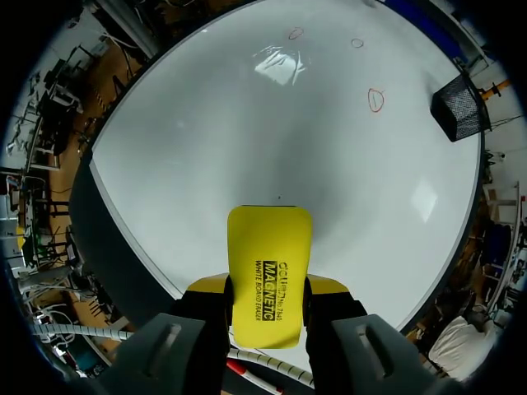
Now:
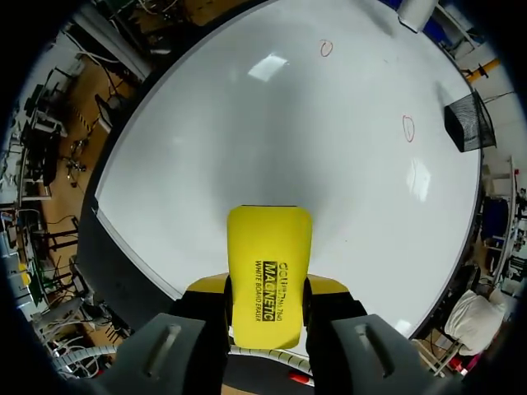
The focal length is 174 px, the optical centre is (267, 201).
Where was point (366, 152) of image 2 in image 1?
[312, 113]
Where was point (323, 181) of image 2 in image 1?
[259, 135]
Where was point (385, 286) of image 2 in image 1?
[336, 271]
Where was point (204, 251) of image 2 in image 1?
[152, 191]
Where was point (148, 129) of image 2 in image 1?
[139, 97]
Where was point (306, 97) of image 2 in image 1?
[261, 69]
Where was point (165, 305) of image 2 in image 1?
[118, 245]
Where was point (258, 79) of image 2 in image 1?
[225, 58]
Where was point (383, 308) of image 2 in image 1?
hidden
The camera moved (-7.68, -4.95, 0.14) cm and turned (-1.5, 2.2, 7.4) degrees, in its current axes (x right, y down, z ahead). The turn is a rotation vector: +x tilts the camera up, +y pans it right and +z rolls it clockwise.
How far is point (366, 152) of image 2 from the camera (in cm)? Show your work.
Match in image 1: (312, 113)
Lens distortion: too large to triangulate
Depth: about 16.0 cm
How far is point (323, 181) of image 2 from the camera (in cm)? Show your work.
Match in image 1: (259, 135)
Lens distortion: small
Corrected for the turn = (259, 135) rotated by (1.5, -2.2, -7.4) degrees = (243, 132)
Disparity in x = 243 - 323 = -80 px
Pixels from centre = 243 - 267 = -24 px
Depth = (focal length * move right - pixels from centre * move ahead) / disparity = (174 * (-7.68) - (-24) * 0.14) / (-80) = (-1336.32 - (-3.36)) / (-80) = -1332.96 / (-80) = 16.7 cm
